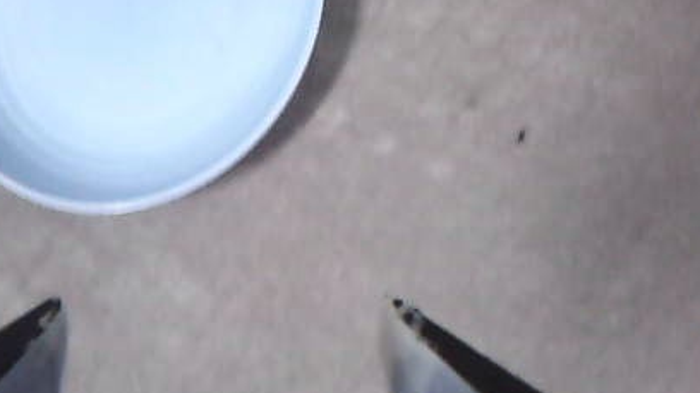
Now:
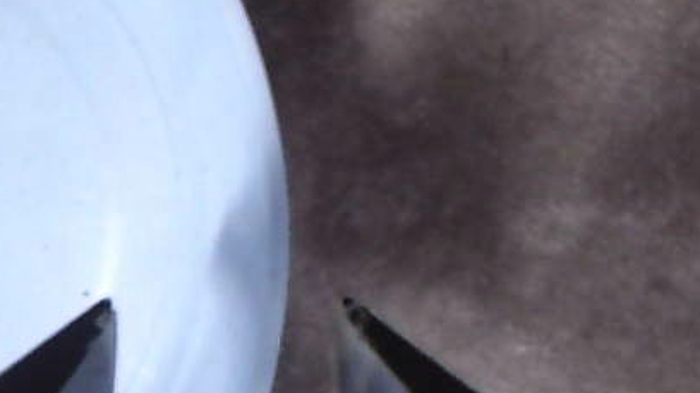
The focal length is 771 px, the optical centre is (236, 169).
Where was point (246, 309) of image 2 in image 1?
[302, 31]
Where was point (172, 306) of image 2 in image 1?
[264, 45]
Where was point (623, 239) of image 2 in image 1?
[454, 18]
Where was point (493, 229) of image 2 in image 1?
[405, 15]
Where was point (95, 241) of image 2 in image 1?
[229, 19]
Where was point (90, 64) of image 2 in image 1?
out of view
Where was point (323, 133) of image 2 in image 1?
out of view
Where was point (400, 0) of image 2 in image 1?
out of view
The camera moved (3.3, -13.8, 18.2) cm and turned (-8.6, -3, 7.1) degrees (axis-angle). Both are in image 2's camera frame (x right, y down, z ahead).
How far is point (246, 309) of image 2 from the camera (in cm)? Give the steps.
Match in image 1: (302, 31)
Lens distortion: small
Without the rotation = (302, 31) rotated by (8.6, 3, -7.1) degrees = (321, -104)
Disparity in y = -104 - 309 = -413 px
Pixels from centre = -104 - 169 = -273 px
Depth = (focal length × move down - pixels from centre × move ahead) / disparity = (771 × (-13.8) - (-273) × 18.2) / (-413) = (-10639.8 - (-4968.6)) / (-413) = -5671.2 / (-413) = 13.7 cm
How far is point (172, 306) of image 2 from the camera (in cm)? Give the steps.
Match in image 1: (264, 45)
Lens distortion: small
Without the rotation = (264, 45) rotated by (8.6, 3, -7.1) degrees = (283, -83)
Disparity in y = -83 - 306 = -389 px
Pixels from centre = -83 - 169 = -252 px
Depth = (focal length × move down - pixels from centre × move ahead) / disparity = (771 × (-13.8) - (-252) × 18.2) / (-389) = (-10639.8 - (-4586.4)) / (-389) = -6053.4 / (-389) = 15.6 cm
